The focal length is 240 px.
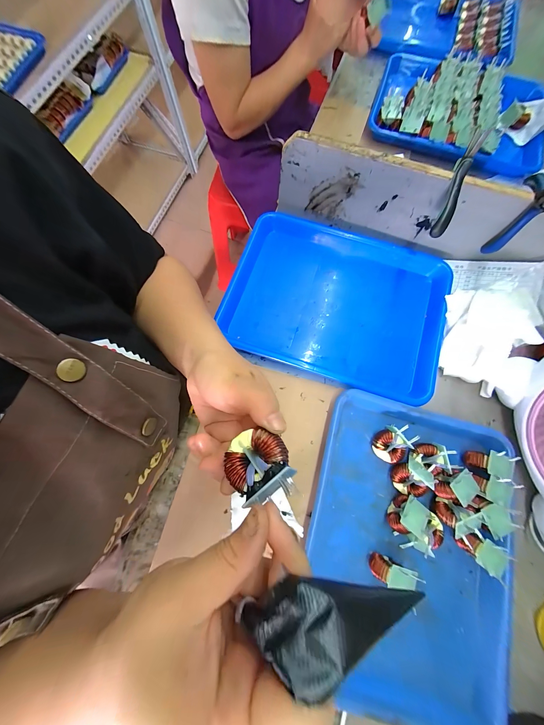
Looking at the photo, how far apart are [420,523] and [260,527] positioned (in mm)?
263

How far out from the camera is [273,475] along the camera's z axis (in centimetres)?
14.1

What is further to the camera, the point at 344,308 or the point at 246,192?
the point at 246,192

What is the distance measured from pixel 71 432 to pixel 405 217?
0.48 meters

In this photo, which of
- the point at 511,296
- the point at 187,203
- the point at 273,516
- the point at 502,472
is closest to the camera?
the point at 273,516

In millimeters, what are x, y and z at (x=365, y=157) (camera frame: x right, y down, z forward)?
(122, -270, 313)

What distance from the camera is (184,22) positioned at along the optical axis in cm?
44.0

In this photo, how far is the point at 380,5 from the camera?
39.9 cm

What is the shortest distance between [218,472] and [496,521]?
341 mm

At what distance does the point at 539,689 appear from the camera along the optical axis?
0.28 metres

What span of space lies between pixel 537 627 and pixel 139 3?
1.86 meters

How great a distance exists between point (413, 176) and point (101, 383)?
43.0 cm

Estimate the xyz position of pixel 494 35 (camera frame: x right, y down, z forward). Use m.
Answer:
(0.500, -0.734, 0.534)

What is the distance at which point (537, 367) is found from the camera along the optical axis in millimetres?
317

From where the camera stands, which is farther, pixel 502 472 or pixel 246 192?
pixel 246 192

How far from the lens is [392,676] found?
26.7 centimetres

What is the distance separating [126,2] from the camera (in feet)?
2.81

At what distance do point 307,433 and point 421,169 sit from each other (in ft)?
1.25

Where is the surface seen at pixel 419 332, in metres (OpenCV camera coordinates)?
(0.239, -0.048, 0.385)

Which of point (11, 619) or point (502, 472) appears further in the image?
point (502, 472)

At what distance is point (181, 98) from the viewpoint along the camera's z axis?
107.5 cm

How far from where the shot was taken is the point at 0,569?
147 mm

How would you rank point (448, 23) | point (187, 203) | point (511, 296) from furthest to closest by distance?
point (187, 203) → point (448, 23) → point (511, 296)
